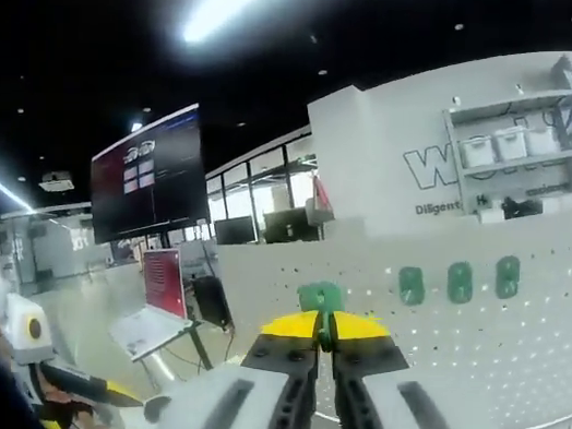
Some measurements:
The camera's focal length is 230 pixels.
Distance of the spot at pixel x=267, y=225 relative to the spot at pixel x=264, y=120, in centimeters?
193.0 cm

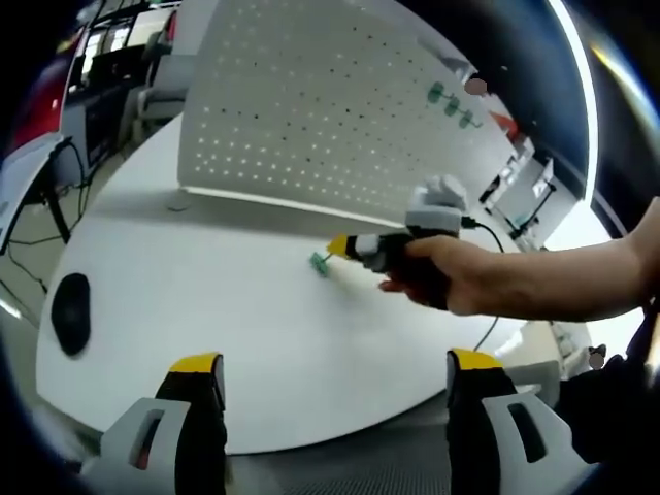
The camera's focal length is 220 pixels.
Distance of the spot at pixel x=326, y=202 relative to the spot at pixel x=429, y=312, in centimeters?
29.1 cm

